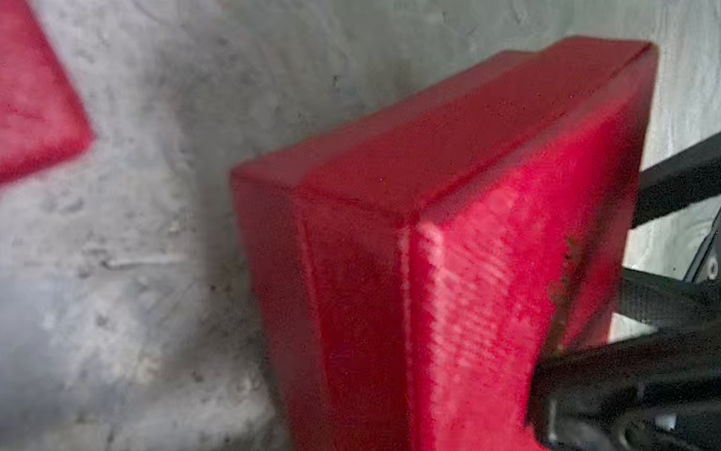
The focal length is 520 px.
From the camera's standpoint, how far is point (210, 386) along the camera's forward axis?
9.1 centimetres

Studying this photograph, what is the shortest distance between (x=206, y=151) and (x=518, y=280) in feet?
0.177

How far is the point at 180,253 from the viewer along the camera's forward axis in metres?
0.085

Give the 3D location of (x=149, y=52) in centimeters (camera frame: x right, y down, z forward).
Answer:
(-3.1, -2.4, 8.0)

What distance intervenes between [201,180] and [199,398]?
0.034 meters

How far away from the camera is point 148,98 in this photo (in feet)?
0.264

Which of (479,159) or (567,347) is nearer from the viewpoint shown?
(479,159)

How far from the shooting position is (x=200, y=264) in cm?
8.8

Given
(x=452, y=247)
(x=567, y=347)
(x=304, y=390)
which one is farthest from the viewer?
(x=567, y=347)

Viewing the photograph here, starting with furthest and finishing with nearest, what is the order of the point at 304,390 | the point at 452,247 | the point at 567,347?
the point at 567,347, the point at 304,390, the point at 452,247

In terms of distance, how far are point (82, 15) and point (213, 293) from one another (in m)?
0.042

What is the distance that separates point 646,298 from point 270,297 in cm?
12.9

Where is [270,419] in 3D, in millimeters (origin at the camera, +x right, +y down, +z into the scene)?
(-17, 35, 100)

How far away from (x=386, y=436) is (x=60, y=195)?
0.054 meters

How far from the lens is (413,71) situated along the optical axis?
0.123 m

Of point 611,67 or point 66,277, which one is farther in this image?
point 611,67

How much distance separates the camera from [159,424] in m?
0.085

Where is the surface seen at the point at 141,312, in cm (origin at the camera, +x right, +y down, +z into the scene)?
(-3.3, 1.2, 8.2)

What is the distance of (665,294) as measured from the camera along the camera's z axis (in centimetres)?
15.4

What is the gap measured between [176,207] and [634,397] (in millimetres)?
86

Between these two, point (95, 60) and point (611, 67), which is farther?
point (611, 67)

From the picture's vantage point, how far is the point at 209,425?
3.60 inches

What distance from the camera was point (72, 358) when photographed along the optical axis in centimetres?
7.5
